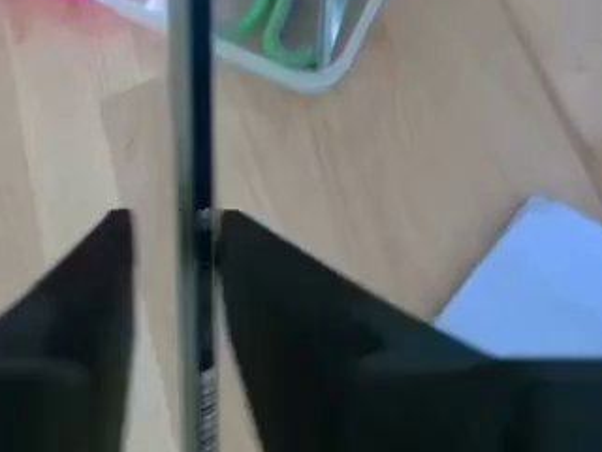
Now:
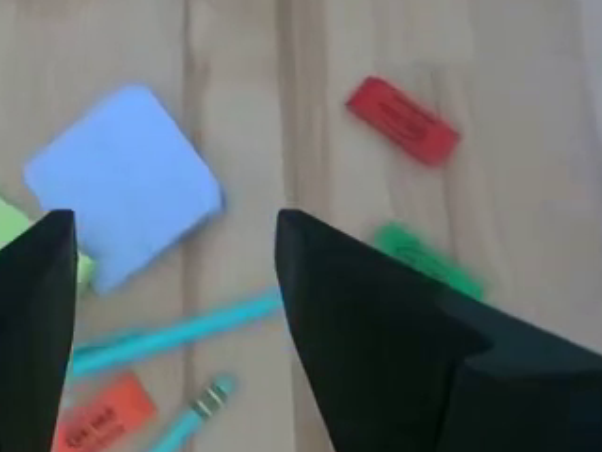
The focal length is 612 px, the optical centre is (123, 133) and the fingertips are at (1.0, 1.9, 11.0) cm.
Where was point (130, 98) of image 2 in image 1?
[537, 218]
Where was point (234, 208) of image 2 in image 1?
out of view
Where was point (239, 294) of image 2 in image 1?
out of view
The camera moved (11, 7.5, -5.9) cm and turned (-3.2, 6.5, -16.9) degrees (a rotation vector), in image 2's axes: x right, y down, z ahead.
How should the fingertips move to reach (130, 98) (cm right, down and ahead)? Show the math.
Same point in image 1: (537, 218)
Lens distortion: small
Corrected for the turn = (537, 218) rotated by (3.2, -6.5, 16.9) degrees = (406, 278)
Parallax in x = 406 − 130 = 276 px
Pixels from centre = 406 − 123 = 283 px
Depth = (focal length × move right − pixels from centre × move ahead) / parallax = (612 × 11 − 283 × (-5.9)) / 276 = (6732 − (-1669.7)) / 276 = 8401.7 / 276 = 30.4 cm
Right of the camera = (x − centre x) × depth / focal length = (130 − 123) × 30.4 / 612 = 0.3 cm
Down from the camera = (y − centre y) × depth / focal length = (98 − 133) × 30.4 / 612 = -1.7 cm
Offset = (right, down, depth) − fingertips = (0.3, -1.7, 30.4) − (1.0, 1.9, 11.0) = (-0.7, -3.6, 19.4) cm
Would closing now pinch that exact spot? no
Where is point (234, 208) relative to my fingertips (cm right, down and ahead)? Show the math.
Same point in image 1: out of view, so can't triangulate
Depth ≈ 28.5 cm
Right of the camera = (x − centre x) × depth / focal length = (234 − 123) × 28.5 / 612 = 5.2 cm
Down from the camera = (y − centre y) × depth / focal length = (208 − 133) × 28.5 / 612 = 3.5 cm
Offset = (right, down, depth) − fingertips = (5.2, 3.5, 28.5) − (1.0, 1.9, 11.0) = (4.2, 1.6, 17.5) cm
Would closing now pinch that exact spot? no
